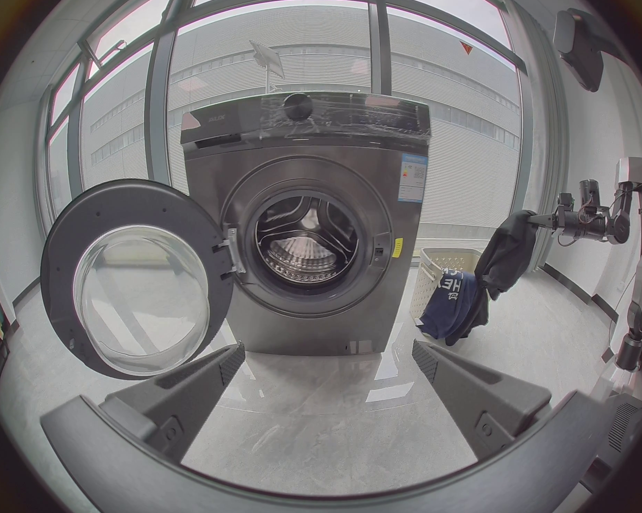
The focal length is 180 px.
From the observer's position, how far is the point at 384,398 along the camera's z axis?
1.668 feet

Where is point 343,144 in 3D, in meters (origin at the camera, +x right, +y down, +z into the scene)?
(0.046, -0.237, 0.340)

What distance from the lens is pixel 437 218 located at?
3.994 ft

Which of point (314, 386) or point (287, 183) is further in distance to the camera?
point (314, 386)

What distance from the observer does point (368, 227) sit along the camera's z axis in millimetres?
435

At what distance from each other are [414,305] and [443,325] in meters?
0.251

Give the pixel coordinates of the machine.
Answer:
(304, 217)

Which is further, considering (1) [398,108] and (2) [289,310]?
(2) [289,310]

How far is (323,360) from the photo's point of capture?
667mm

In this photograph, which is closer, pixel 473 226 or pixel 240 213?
pixel 240 213

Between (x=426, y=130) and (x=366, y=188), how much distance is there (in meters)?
0.195

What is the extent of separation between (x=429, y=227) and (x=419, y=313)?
794mm

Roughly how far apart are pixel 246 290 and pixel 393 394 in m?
0.621

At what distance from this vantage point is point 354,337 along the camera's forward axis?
608mm

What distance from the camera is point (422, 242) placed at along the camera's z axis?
4.290ft

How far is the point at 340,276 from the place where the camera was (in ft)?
1.845

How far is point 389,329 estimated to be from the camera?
0.595 meters

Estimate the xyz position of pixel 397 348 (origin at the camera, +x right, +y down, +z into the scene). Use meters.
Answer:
(0.330, 0.404, 0.694)
